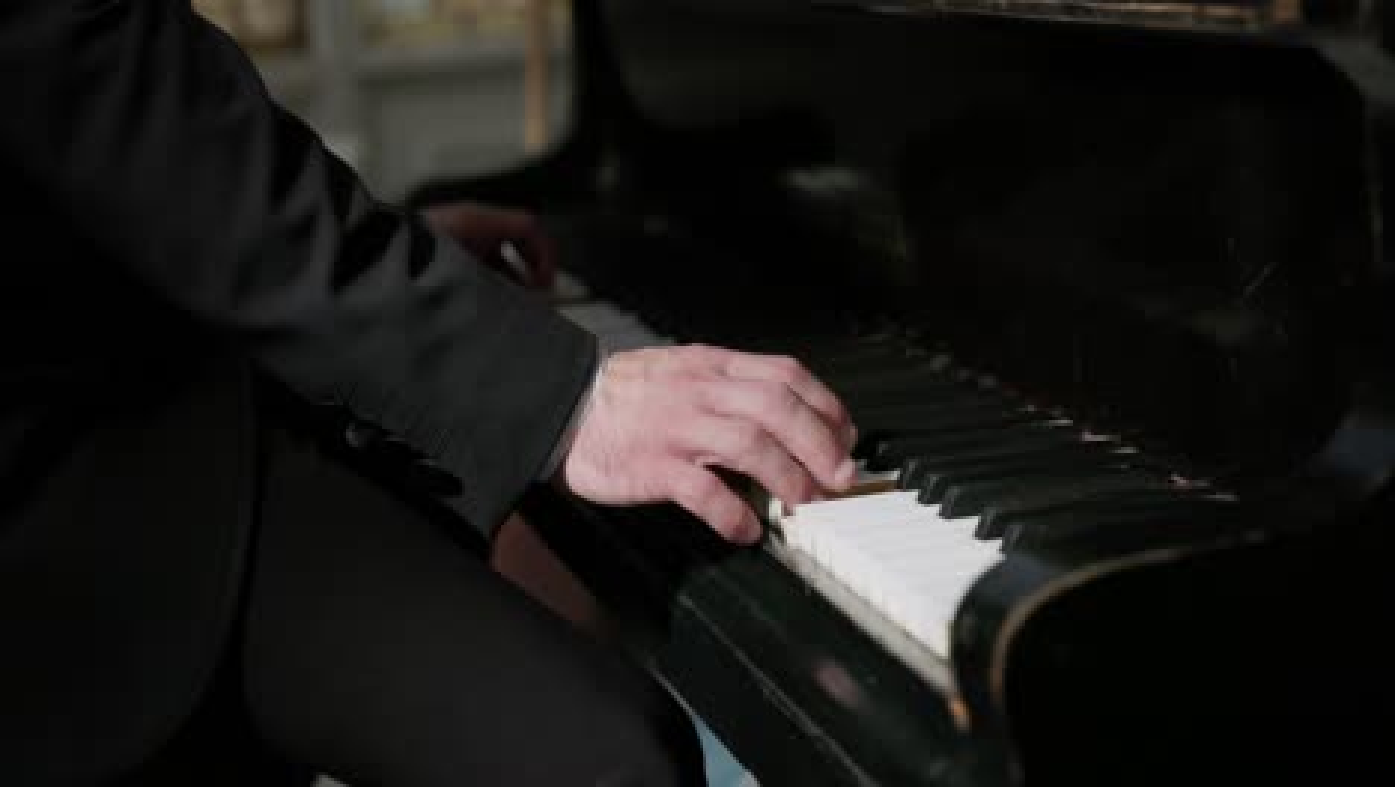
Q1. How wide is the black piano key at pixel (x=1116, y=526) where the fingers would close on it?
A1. around 11mm

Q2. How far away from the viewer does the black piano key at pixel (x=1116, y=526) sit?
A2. around 911mm

